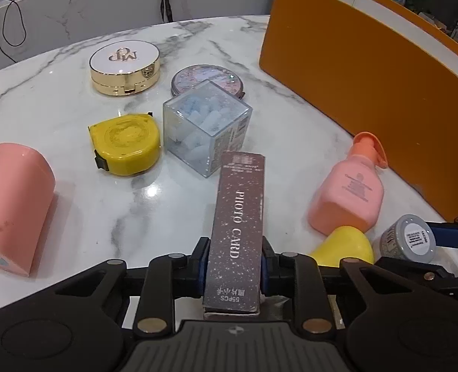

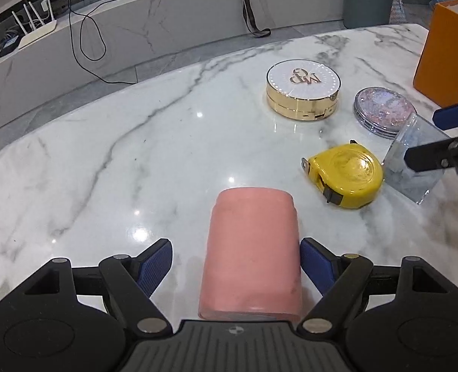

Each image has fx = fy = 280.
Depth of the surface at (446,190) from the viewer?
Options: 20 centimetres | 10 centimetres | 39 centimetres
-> 20 centimetres
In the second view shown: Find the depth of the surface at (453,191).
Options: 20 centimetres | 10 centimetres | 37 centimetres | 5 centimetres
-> 20 centimetres
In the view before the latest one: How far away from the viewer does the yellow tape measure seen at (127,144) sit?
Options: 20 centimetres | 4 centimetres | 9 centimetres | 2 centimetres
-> 20 centimetres
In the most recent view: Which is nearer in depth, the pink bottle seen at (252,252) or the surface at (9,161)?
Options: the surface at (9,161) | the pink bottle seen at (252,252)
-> the pink bottle seen at (252,252)
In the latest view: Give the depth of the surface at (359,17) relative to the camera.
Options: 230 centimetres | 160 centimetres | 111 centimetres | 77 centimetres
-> 111 centimetres
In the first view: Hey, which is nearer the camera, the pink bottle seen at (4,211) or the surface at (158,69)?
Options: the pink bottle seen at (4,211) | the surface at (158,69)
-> the pink bottle seen at (4,211)
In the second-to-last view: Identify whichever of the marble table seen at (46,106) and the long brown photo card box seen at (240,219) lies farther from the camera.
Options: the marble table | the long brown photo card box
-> the marble table
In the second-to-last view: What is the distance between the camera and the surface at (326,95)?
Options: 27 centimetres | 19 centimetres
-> 27 centimetres
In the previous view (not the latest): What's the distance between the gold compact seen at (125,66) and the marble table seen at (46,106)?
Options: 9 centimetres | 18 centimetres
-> 9 centimetres
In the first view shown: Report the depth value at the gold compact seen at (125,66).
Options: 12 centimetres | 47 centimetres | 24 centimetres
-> 24 centimetres
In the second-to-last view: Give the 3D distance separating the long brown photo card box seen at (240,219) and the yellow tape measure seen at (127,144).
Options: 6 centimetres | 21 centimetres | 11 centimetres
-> 11 centimetres
